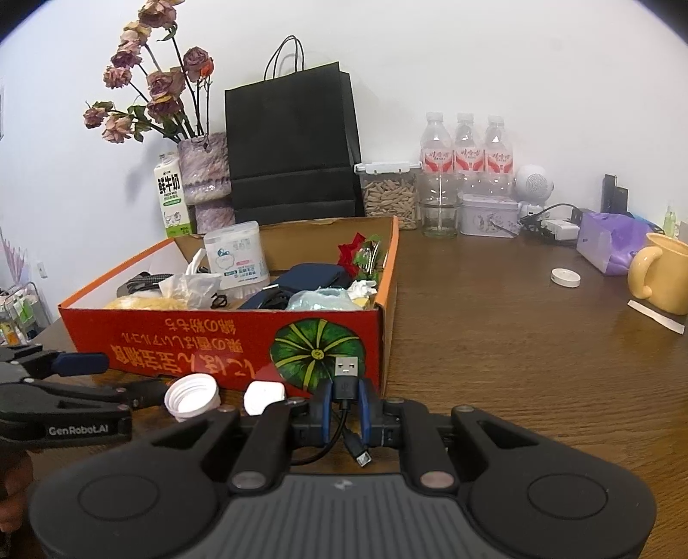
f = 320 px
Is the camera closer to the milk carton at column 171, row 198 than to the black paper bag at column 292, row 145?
no

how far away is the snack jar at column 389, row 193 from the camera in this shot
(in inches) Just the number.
21.7

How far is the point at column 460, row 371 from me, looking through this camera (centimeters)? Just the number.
22.5

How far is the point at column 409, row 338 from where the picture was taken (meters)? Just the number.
0.271

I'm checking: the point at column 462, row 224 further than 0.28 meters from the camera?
yes

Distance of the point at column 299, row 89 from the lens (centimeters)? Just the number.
48.6

